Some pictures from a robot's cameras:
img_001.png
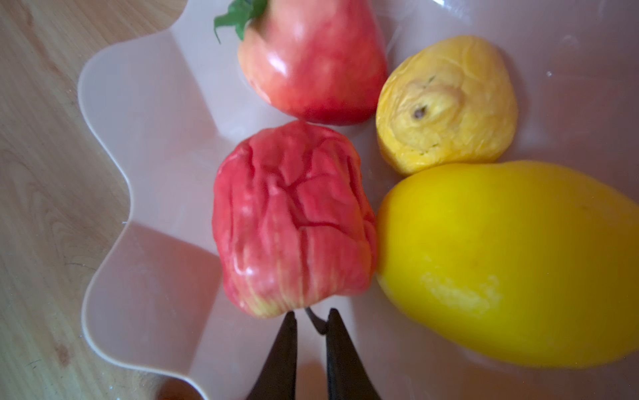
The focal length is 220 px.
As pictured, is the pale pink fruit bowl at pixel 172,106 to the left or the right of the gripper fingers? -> left
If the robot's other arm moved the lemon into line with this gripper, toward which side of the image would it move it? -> left
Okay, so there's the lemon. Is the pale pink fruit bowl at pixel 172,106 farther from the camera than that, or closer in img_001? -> farther
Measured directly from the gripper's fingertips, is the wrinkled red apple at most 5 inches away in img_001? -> yes
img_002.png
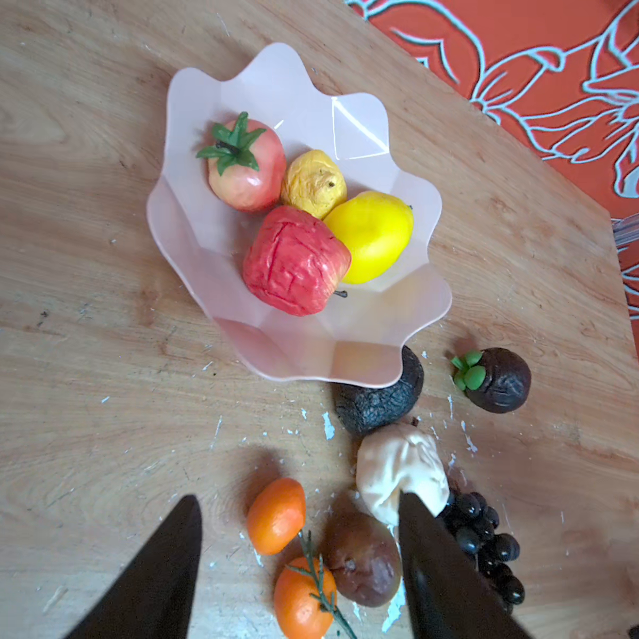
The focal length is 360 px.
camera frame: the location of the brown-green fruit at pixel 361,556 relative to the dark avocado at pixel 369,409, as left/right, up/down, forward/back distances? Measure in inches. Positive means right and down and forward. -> -0.5, 3.2, -1.4
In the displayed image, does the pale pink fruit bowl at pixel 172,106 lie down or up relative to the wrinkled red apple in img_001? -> up
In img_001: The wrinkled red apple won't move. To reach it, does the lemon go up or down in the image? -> down
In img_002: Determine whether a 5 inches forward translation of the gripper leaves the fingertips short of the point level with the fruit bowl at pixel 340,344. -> yes
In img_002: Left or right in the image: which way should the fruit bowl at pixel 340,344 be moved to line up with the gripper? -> left
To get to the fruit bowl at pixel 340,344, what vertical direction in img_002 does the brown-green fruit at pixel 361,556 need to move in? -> up
